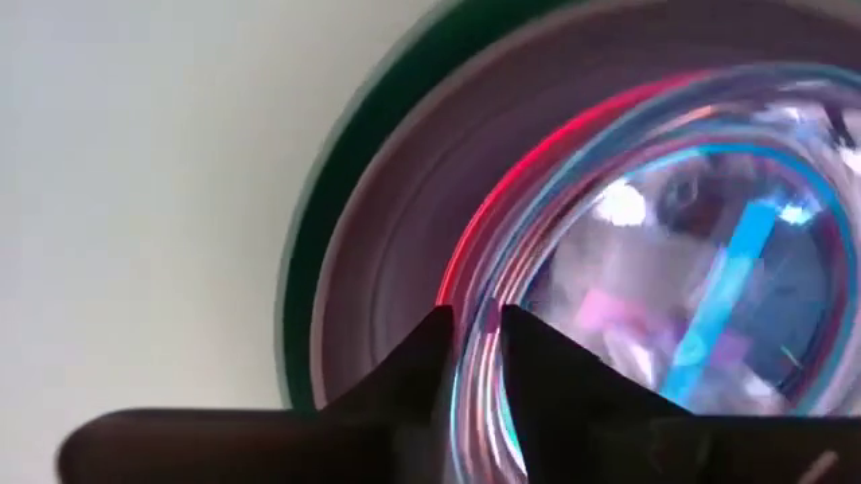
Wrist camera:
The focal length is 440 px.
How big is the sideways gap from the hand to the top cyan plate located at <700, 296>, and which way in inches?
3 inches right
